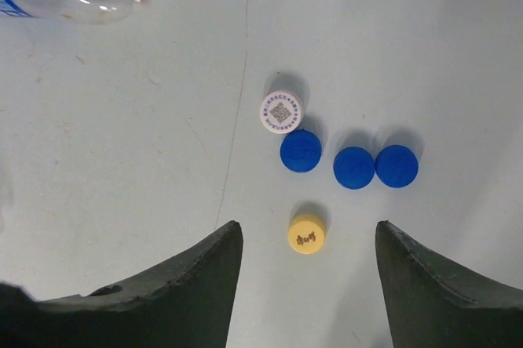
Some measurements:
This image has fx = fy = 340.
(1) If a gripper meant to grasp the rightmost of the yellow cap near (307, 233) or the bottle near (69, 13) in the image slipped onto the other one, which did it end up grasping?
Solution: the bottle
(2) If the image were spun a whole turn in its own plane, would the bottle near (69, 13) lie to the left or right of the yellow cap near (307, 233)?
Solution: left
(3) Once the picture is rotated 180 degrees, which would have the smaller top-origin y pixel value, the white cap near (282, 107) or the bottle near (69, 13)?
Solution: the white cap
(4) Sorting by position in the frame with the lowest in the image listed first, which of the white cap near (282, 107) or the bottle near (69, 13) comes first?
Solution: the white cap
